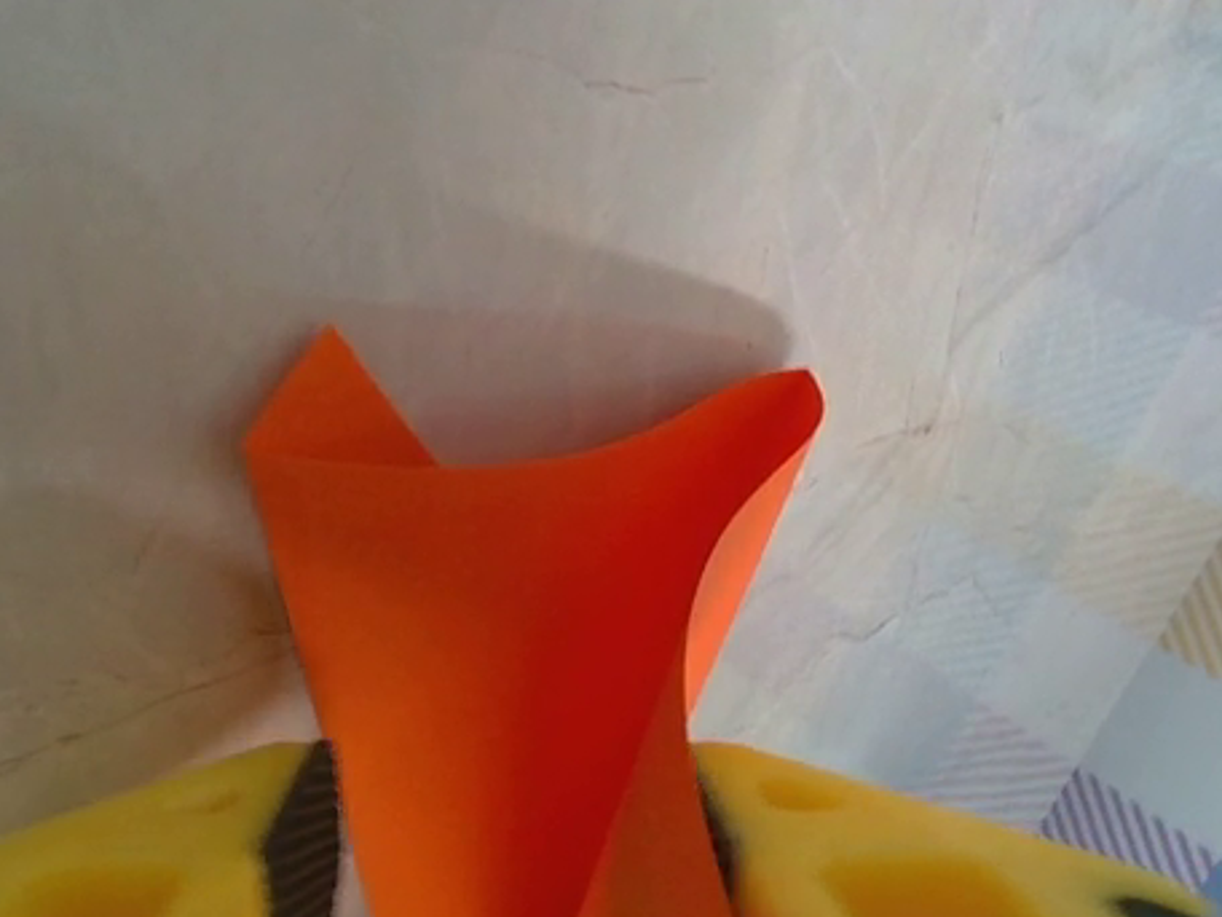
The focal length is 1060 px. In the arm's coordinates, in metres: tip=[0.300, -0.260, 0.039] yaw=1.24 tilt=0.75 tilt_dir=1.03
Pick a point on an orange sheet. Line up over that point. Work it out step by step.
Orange sheet: at (513, 628)
Where the gripper would land: (497, 796)
Error right in the image ≈ 0.006 m
Error up in the image ≈ 0.013 m
Image right, in the arm's axes = (cos(yaw), sin(yaw)) = (cos(1.24), sin(1.24)) = (0.325, 0.946)
Image up, in the arm's axes = (-sin(yaw), cos(yaw)) = (-0.946, 0.325)
Move = error right · image right + error up · image up = 0.006 · (0.325, 0.946) + 0.013 · (-0.946, 0.325) = (-0.010, 0.010) m
Target = tip + move = (0.300, -0.260) + (-0.010, 0.010) = (0.290, -0.250) m
Distance to move = √((-0.010)² + 0.010²) = 0.014 m
Lined up to begin with (within 0.02 m)? 0.014 < 0.02, so yes
